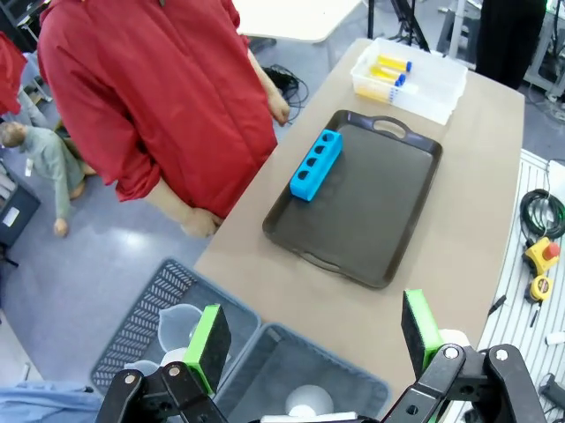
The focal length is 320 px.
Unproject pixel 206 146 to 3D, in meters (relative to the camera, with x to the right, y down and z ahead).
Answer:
(-0.171, -0.152, 0.673)

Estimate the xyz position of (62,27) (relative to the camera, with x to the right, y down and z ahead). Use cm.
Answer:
(-38.2, -32.5, 38.3)

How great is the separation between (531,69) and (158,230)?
9.211ft

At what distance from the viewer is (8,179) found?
1.858 meters

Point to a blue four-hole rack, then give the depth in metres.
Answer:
(315, 162), 0.691 metres

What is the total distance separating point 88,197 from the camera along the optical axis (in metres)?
2.073

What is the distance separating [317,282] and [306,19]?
3.298 feet

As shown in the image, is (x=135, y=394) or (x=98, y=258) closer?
(x=135, y=394)

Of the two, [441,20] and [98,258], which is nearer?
[98,258]

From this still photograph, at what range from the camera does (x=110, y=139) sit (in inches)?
21.22

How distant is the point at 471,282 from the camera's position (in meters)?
0.566

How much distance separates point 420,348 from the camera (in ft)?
0.320

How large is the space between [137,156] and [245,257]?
0.313 m

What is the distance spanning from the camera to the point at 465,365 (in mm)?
82

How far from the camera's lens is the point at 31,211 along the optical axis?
6.881 ft

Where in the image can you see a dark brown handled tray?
(371, 212)

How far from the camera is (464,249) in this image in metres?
0.599

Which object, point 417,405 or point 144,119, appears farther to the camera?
point 144,119

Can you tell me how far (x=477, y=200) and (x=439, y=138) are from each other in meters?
0.190
